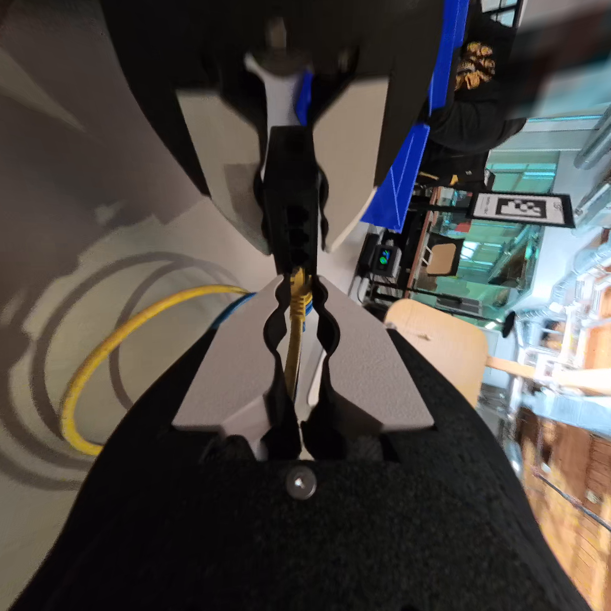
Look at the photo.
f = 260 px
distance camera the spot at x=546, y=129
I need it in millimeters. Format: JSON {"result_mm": 4862}
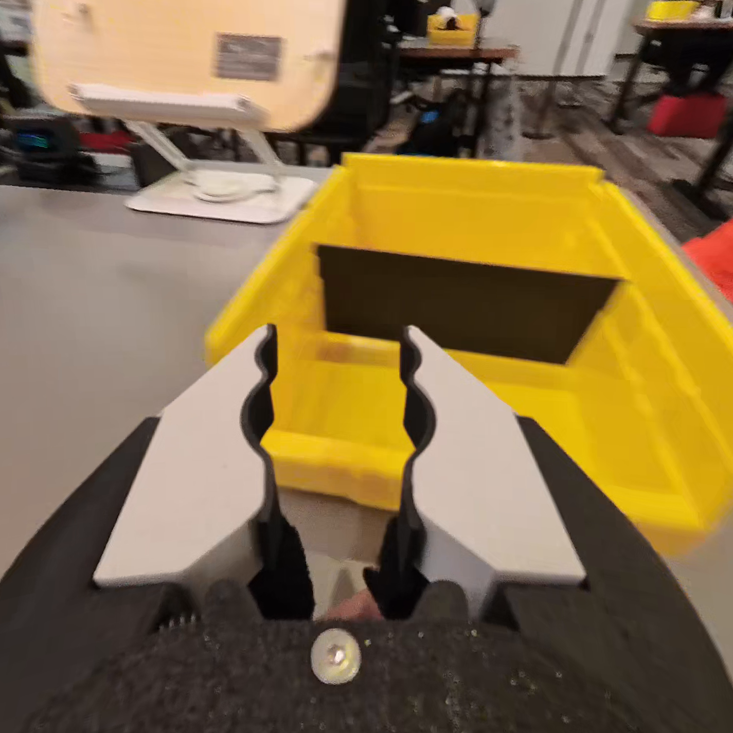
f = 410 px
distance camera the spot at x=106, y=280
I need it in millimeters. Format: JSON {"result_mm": 394}
